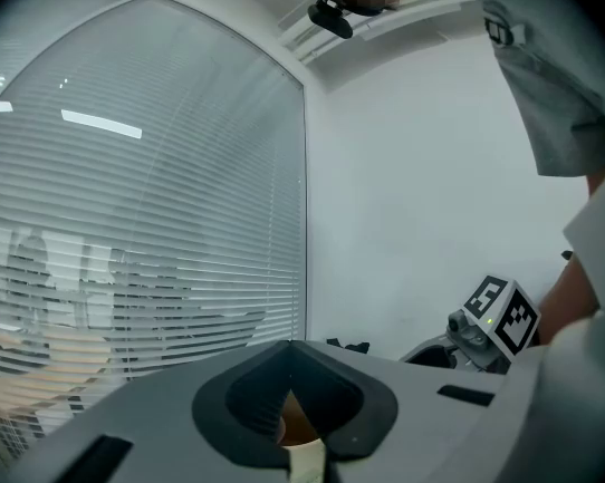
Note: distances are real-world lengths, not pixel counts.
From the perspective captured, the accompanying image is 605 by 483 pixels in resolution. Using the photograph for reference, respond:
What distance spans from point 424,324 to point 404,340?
99 mm

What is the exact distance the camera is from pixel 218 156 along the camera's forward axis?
1.508 feet

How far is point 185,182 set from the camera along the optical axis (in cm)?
37.0

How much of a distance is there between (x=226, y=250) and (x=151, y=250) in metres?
0.187

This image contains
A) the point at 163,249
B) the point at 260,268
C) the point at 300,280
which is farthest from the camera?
the point at 300,280

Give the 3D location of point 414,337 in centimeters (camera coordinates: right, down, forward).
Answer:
(42.6, 35.0, 50.9)

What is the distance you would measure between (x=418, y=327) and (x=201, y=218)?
797 millimetres

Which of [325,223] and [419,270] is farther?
[325,223]

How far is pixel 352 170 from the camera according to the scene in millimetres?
770

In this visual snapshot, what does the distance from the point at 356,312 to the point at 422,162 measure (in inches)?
27.50

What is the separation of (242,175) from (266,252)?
268mm

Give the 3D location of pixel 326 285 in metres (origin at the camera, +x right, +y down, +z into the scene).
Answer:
(0.107, 0.191, 0.720)

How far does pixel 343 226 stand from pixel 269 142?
1.570 ft

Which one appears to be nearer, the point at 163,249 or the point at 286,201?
the point at 163,249

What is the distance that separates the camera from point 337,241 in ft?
2.420

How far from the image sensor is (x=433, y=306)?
50.5cm

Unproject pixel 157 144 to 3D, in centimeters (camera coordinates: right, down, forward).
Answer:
(-35.8, -25.6, 31.6)

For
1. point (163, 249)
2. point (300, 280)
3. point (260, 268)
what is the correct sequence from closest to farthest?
point (163, 249)
point (260, 268)
point (300, 280)

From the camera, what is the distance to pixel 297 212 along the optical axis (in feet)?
2.364

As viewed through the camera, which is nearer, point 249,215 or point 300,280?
point 249,215

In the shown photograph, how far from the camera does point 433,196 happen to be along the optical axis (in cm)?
57.5

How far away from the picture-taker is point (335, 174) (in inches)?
31.81

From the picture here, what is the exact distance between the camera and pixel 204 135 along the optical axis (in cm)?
43.0
